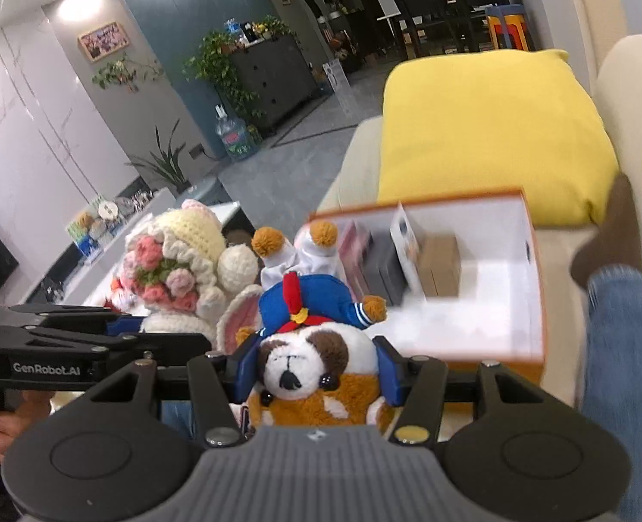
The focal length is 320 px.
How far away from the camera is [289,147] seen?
2387mm

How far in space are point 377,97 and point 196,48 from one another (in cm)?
167.4

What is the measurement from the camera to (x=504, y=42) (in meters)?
1.38

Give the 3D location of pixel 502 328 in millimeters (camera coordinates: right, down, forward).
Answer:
(200, 74, 306)

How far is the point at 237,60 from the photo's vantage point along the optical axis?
92.49 inches

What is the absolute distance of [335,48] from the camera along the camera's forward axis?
3.62 meters

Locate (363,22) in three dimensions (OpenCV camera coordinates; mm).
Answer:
(621, -3506, 3726)

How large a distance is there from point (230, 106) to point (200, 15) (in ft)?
3.37

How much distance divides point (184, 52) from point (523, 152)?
2823 mm

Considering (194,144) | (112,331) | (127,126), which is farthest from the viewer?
(194,144)

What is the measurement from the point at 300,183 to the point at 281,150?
771mm

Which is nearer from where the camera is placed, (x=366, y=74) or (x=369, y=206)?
(x=369, y=206)

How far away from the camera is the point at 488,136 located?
0.39 m

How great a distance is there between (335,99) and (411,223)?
3076 mm

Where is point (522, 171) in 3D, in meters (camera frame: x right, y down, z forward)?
(0.268, -0.119, 0.353)

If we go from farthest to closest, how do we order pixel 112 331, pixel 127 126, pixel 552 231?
pixel 127 126 → pixel 552 231 → pixel 112 331

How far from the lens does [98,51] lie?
1.58 meters

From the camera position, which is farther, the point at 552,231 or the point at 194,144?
the point at 194,144

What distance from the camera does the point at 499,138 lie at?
0.38 metres

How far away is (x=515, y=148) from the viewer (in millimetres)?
361

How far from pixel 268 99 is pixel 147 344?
297.1 cm

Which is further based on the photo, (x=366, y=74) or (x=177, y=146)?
(x=366, y=74)

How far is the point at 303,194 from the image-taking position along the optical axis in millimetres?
1701
